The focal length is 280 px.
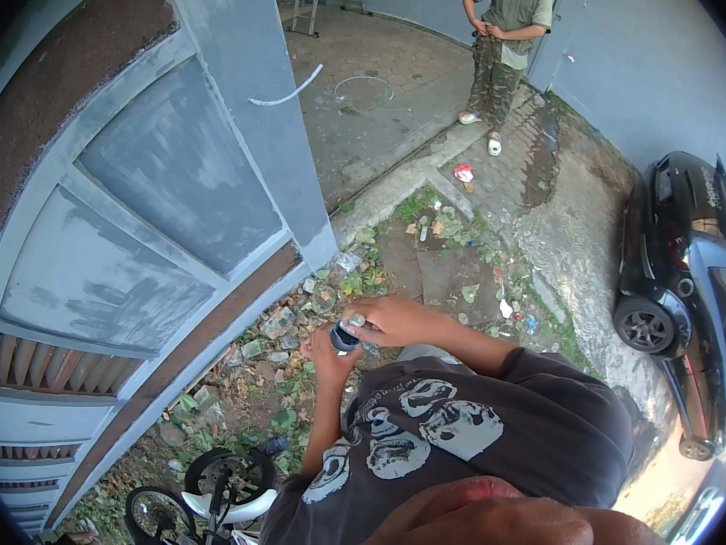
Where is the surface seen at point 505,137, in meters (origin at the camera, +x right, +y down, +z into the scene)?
(1.189, -1.124, 1.916)

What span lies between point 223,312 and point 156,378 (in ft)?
1.74

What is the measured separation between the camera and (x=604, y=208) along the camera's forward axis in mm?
1804

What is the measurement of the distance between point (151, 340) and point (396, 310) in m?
0.99

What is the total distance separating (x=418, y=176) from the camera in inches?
68.52

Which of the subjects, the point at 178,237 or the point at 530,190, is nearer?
the point at 178,237

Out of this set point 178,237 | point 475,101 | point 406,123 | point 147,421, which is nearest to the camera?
point 178,237

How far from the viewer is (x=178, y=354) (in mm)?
1068

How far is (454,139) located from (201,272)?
1898 mm

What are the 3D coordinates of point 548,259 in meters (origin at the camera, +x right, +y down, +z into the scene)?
(1.305, -0.090, 1.648)

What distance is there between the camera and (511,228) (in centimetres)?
173.2

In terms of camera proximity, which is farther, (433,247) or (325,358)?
(433,247)

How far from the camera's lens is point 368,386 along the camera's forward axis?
23.09 inches

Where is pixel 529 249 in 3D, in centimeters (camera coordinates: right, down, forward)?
(114.7, -15.4, 166.9)

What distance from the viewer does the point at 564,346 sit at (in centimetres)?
154.6

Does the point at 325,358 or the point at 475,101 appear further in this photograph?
the point at 475,101

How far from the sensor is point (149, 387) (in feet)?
3.35

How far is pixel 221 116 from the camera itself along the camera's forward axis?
0.50 metres

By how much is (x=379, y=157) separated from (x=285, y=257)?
1.01 meters

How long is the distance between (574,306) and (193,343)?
2.37m

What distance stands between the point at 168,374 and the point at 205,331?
0.35m

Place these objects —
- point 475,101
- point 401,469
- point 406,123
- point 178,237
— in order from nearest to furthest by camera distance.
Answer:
point 401,469 < point 178,237 < point 475,101 < point 406,123

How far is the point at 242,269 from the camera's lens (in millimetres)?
1037
